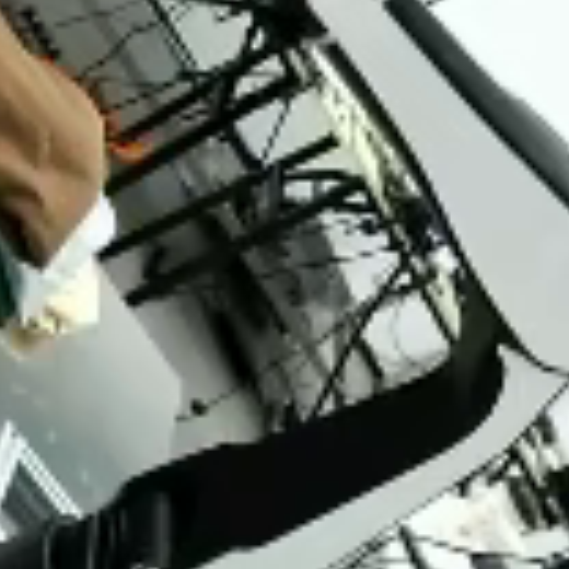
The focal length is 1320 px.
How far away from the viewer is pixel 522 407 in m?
0.627

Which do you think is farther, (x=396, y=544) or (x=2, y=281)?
(x=396, y=544)

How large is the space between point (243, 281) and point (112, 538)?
3300 mm

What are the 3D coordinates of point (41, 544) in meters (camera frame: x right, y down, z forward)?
(-0.129, 0.138, 0.684)

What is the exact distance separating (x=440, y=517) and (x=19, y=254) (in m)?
1.110

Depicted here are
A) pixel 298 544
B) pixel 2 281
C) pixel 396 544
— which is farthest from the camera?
pixel 396 544

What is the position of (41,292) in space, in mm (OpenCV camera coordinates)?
(-176, 5, 946)

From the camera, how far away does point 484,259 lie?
598 mm

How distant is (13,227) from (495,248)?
1.341 feet

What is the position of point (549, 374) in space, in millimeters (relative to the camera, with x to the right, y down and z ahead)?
(121, 42, 617)

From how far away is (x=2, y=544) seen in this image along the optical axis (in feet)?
2.327

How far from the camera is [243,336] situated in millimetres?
3754

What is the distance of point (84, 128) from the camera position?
3.131 feet

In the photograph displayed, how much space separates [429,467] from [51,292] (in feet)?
1.362

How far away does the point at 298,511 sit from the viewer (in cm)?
65.2

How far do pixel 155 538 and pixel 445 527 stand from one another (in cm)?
125.3

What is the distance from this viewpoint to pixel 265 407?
3.647 metres

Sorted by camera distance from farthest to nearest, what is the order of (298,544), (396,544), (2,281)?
1. (396,544)
2. (2,281)
3. (298,544)

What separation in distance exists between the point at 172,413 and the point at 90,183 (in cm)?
32.7

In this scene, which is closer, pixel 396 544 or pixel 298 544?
pixel 298 544

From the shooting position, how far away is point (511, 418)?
0.628 metres

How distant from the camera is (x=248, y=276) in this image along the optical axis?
3.996m
